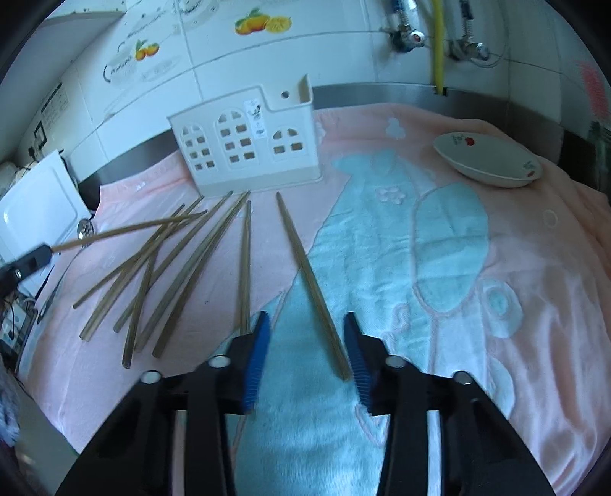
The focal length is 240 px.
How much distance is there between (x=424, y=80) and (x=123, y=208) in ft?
2.226

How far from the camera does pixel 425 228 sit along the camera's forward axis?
20.1 centimetres

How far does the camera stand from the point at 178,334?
0.542 feet

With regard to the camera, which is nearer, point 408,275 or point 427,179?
point 408,275

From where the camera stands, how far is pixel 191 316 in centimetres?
17.7

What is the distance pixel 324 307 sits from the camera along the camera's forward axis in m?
0.159

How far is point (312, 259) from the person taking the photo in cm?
19.9

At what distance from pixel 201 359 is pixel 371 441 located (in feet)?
0.409

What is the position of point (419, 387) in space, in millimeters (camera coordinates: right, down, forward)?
(36, 41, 60)

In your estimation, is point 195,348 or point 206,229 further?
point 206,229

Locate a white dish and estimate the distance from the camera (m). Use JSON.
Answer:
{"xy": [489, 160], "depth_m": 0.267}

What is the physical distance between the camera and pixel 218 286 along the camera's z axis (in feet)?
0.641

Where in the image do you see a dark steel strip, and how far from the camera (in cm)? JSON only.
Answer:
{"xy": [382, 94], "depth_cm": 32.1}

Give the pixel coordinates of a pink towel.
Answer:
(535, 286)

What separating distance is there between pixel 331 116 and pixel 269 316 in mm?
349

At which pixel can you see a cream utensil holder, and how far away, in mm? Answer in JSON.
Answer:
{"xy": [252, 149], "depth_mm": 268}

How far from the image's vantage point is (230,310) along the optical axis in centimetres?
17.5

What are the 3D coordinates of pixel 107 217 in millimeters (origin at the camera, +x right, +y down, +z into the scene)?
(-454, -97, 395)

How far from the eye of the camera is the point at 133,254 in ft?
0.869

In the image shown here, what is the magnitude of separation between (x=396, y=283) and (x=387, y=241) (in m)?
0.047
